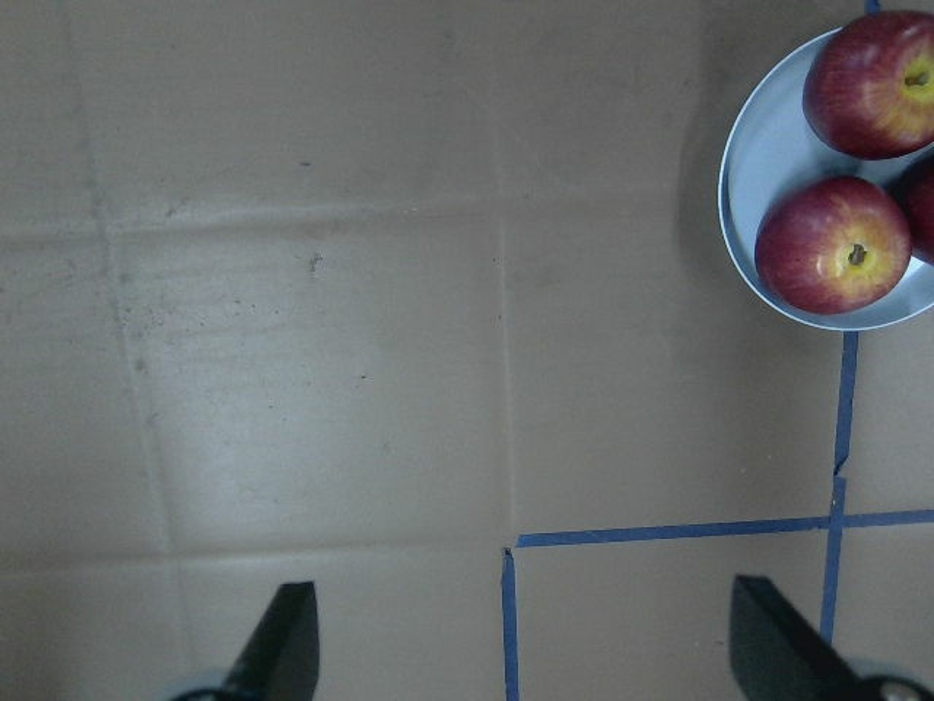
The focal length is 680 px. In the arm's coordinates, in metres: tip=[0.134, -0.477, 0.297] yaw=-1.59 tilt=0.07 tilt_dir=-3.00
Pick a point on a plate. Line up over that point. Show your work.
Plate: at (774, 154)
Going straight down, the gripper lands at: (486, 363)
Gap right in the image ≈ 0.181 m
Gap up in the image ≈ 0.129 m
Image right, in the arm's axes = (cos(yaw), sin(yaw)) = (cos(-1.59), sin(-1.59)) = (-0.019, -1.000)
Image up, in the arm's axes = (-sin(yaw), cos(yaw)) = (1.000, -0.019)
Move = gap right × image right + gap up × image up = 0.181 × (-0.019, -1.000) + 0.129 × (1.000, -0.019) = (0.126, -0.183) m
Target = tip + move = (0.134, -0.477) + (0.126, -0.183) = (0.260, -0.660) m
Length of the move = √(0.126² + (-0.183)²) = 0.222 m
Lined up before the move (within 0.02 m)? 0.222 ≥ 0.02, so no
